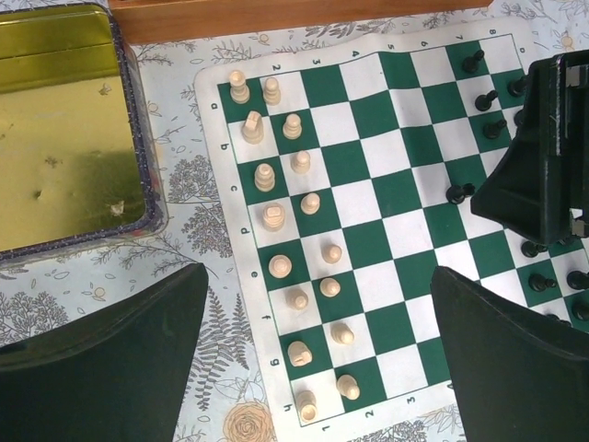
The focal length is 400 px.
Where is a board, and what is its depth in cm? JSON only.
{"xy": [380, 92], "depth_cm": 36.3}
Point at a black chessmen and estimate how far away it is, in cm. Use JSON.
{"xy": [483, 103], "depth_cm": 37.2}
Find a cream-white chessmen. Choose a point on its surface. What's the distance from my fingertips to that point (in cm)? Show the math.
Where the fingertips would meet: at (321, 275), depth ≈ 14.9 cm
Cream-white chessmen: at (239, 89), depth ≈ 32.7 cm
Ahead = object depth - fingertip depth = 32.7 - 14.9 = 17.8 cm
Right of the fingertips ≈ -7.0 cm
Down from the fingertips ≈ -13.1 cm
Straight-line distance = sqrt(ahead^2 + right^2 + down^2) = sqrt(17.8^2 + (-7.0)^2 + (-13.1)^2) = 23.2 cm
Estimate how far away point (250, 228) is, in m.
0.332
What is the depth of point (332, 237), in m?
0.341
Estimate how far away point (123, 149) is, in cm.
32.5
